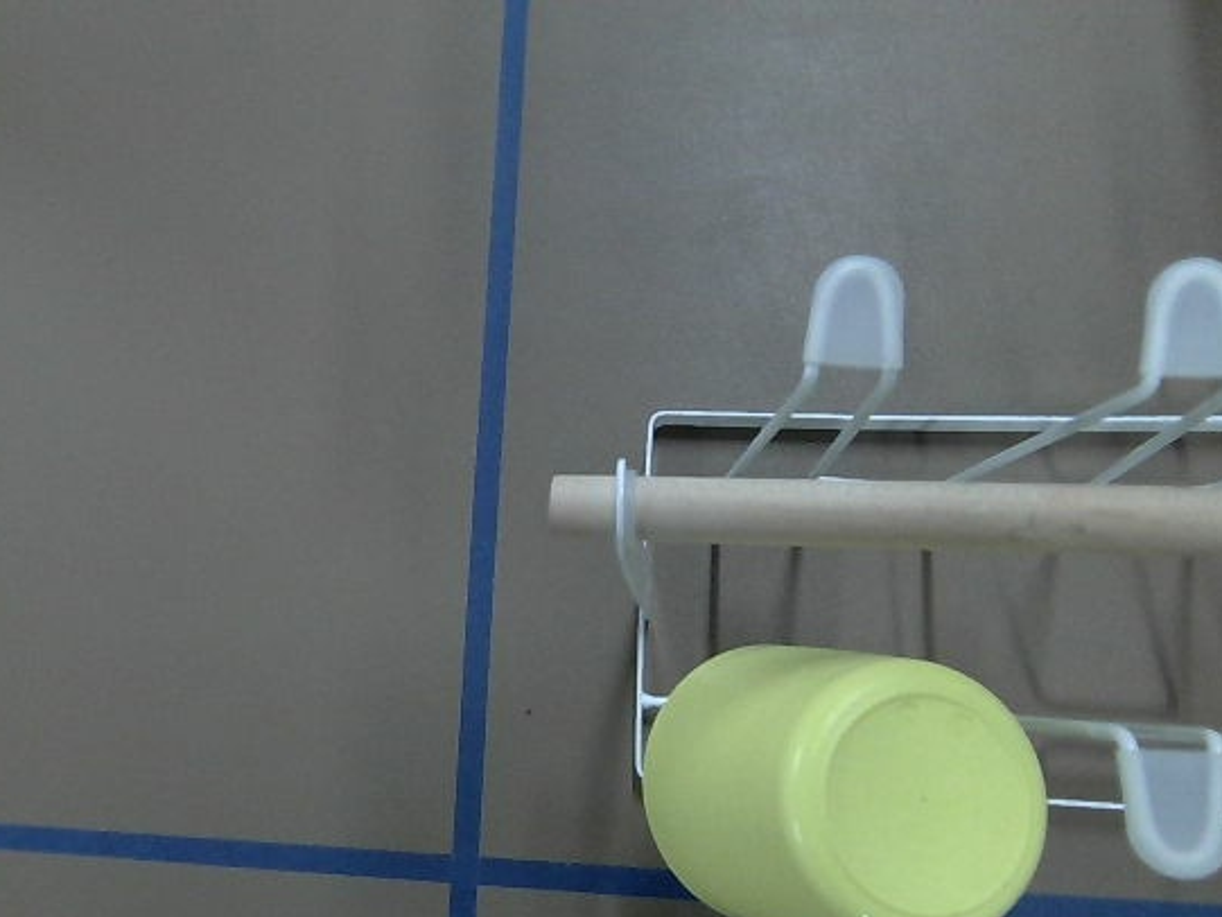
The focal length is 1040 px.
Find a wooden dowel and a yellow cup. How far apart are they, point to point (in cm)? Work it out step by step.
Wooden dowel: at (676, 509), depth: about 20.9 cm
Yellow cup: at (852, 796), depth: about 20.9 cm
Difference across the image: about 6.7 cm
Depth difference = 20.9 - 20.9 = 0.0 cm
Straight-line distance = sqrt(difference across the image^2 + depth difference^2) = sqrt(6.7^2 + 0.0^2) = 6.7 cm
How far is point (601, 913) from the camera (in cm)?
36.6
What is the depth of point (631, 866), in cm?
36.7
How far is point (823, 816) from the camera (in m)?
0.209
